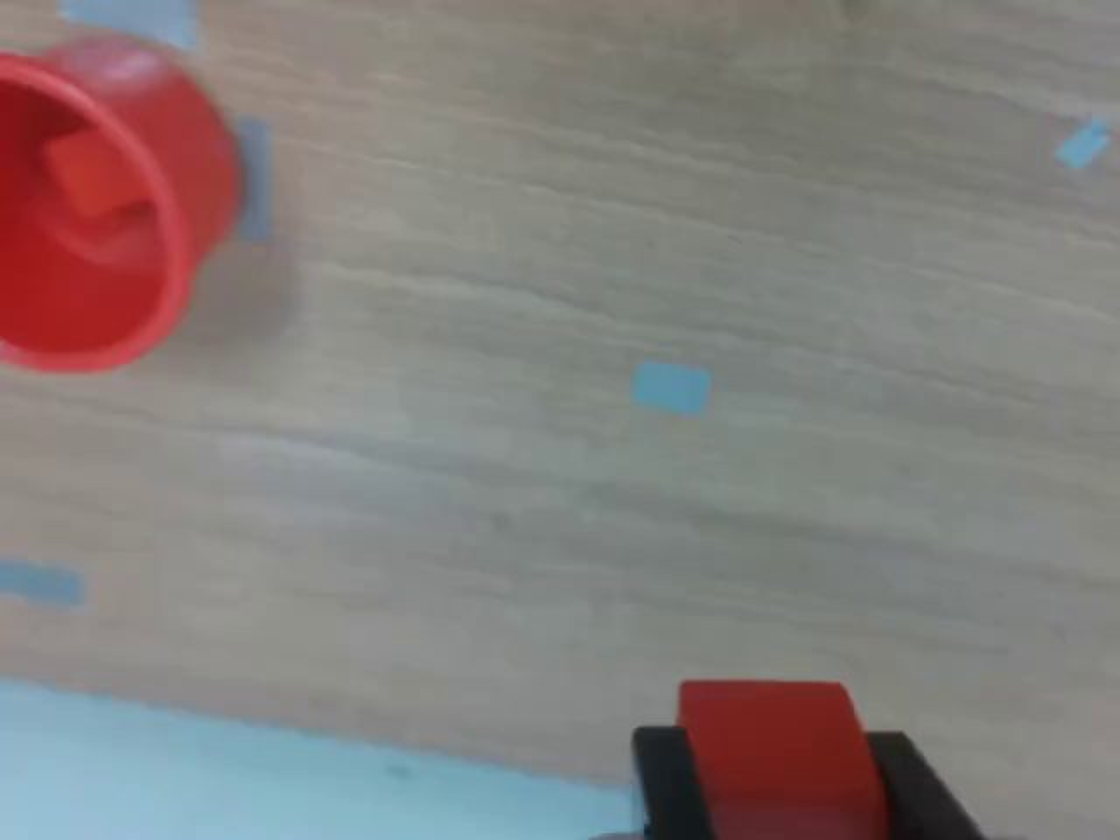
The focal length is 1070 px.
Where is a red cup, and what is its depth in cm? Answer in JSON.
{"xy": [86, 210], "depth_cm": 34.4}
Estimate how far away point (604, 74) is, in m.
0.343
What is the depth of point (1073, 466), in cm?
40.5
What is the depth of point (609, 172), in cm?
36.0
